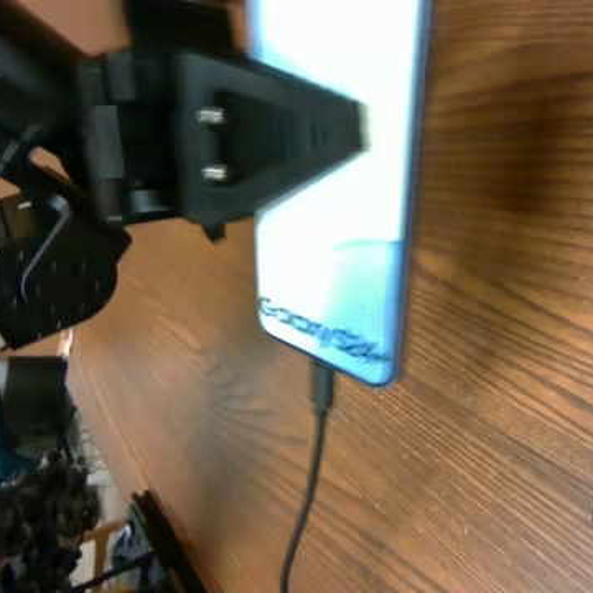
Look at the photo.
Are my fingertips within 20 cm of the phone at <350, 43>? Write 1 for yes and 0 for no.
Answer:
1
